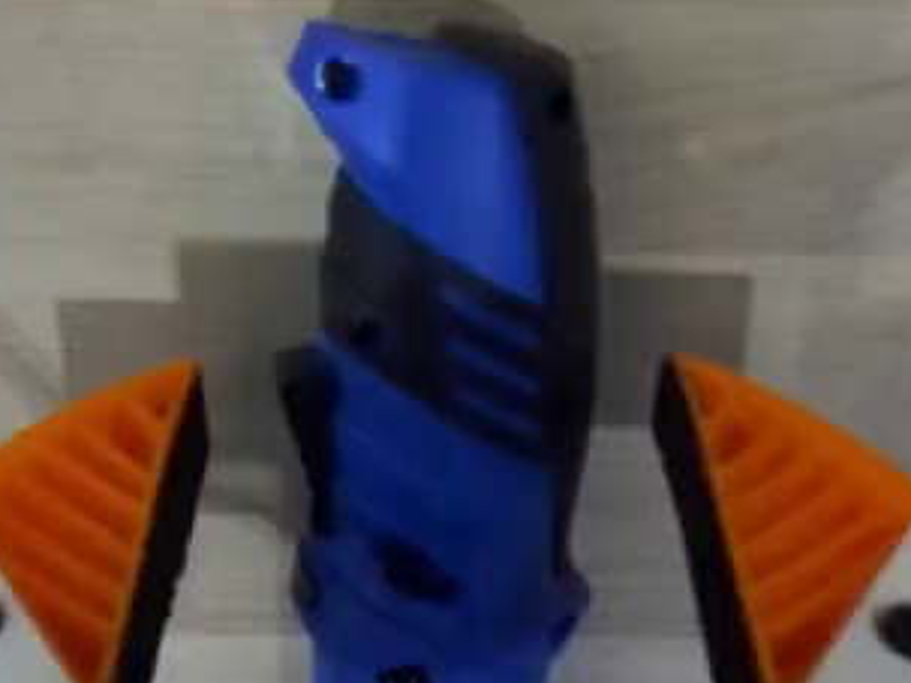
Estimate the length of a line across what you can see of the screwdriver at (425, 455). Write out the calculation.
True size ≈ 4.9 cm
Endpoints: (299, 451), (584, 460)
Size in pixels = √((584 - 299)² + (460 - 451)²) = 285 px
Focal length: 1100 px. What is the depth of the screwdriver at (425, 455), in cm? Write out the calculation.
Distance from the camera = focal length × true size / size in pixels = 1100 × 4.9 / 285 = 18.9 cm
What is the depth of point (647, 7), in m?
0.187
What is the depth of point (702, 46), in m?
0.190
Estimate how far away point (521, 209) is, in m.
0.165
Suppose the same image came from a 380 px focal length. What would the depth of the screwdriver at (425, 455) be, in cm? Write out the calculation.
Distance from the camera = focal length × true size / size in pixels = 380 × 4.9 / 285 = 6.5 cm
